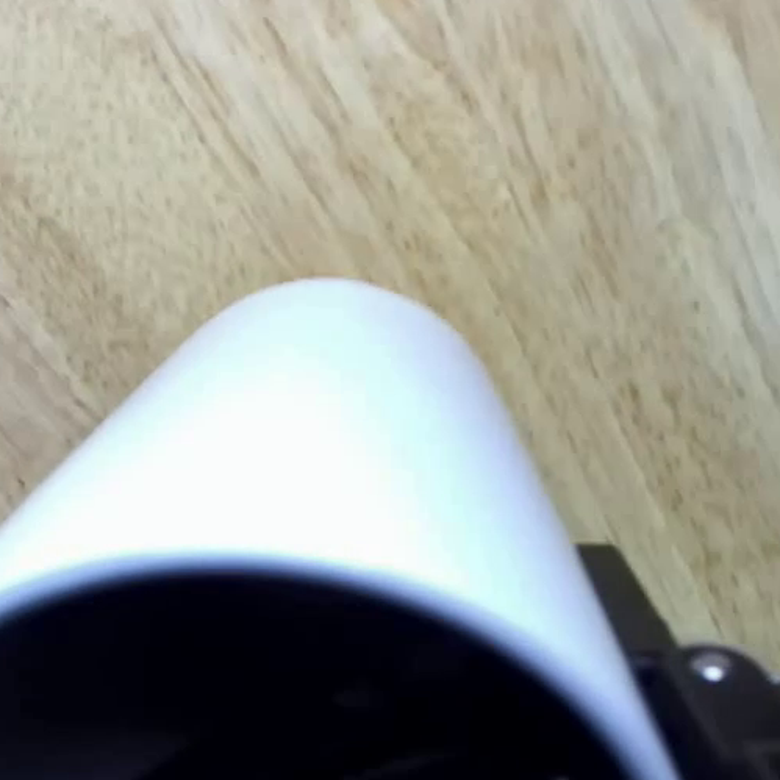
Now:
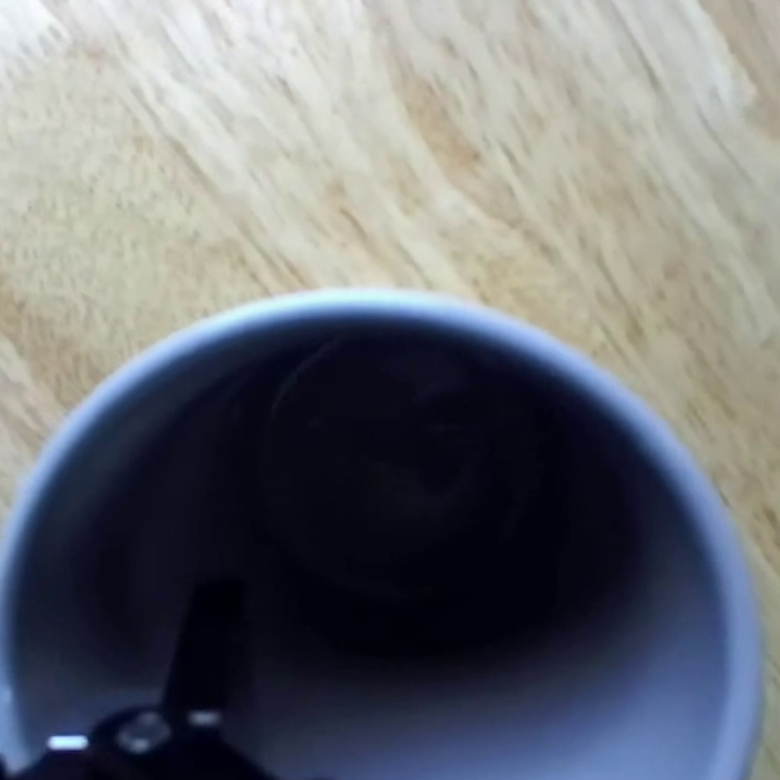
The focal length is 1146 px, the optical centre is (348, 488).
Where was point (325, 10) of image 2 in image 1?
out of view
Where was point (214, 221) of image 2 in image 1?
[129, 8]
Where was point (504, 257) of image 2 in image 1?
[423, 98]
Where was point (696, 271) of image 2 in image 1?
[608, 143]
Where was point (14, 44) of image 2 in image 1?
out of view
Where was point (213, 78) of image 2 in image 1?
out of view
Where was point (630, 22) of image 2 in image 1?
out of view
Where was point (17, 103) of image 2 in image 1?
out of view
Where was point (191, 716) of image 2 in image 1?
on the gripper
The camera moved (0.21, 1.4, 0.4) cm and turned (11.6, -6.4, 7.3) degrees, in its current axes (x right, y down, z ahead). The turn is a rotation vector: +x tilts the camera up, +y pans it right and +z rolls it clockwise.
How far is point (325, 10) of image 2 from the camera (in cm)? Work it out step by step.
In image 1: out of view, so can't triangulate
Estimated depth ~ 23.1 cm
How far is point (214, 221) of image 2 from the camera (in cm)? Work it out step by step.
In image 1: (129, 8)
Lens distortion: small
Without the rotation = (129, 8) rotated by (-11.6, 6.4, -7.3) degrees = (228, 289)
Shift in y = 289 - 221 = 68 px
Pixels from centre = 289 - 488 = -199 px
Depth = (focal length * move down - pixels from centre * move ahead) / shift = (1146 * 1.4 - (-199) * 0.4) / 68 = (1604.4 - (-79.6)) / 68 = 1684 / 68 = 24.8 cm
